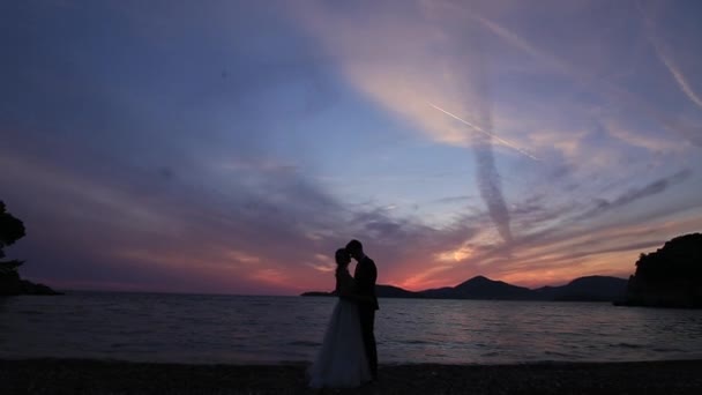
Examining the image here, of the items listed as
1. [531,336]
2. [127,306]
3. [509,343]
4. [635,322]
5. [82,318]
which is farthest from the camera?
[127,306]

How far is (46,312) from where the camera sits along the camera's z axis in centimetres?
4422

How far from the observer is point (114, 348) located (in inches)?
733

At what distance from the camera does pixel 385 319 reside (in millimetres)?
51094

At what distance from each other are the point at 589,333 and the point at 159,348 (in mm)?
31063

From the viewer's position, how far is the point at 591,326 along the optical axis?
1817 inches

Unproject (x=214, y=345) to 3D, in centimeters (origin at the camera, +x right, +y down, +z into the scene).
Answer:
(-603, 653, 2064)

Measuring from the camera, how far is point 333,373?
995 cm

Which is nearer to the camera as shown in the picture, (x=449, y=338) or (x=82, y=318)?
(x=449, y=338)

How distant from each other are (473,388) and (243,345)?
13322 millimetres

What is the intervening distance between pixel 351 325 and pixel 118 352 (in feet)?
37.6

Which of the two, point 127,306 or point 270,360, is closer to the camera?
point 270,360

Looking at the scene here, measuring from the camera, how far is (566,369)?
47.2ft

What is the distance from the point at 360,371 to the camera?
10133 millimetres

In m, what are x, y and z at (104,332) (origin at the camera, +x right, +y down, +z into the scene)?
(-13.47, 7.35, 25.61)

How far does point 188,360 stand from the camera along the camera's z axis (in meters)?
15.7

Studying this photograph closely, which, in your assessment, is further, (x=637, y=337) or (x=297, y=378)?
(x=637, y=337)

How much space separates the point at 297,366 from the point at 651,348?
20.9 m

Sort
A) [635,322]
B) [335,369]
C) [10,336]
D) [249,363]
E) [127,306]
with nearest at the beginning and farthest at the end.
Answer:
[335,369]
[249,363]
[10,336]
[635,322]
[127,306]

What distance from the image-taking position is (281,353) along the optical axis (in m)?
18.7

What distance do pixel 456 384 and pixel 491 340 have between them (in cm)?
1809

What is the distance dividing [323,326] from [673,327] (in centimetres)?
3383

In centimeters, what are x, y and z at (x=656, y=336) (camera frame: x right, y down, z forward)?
(2148, 979, 3297)
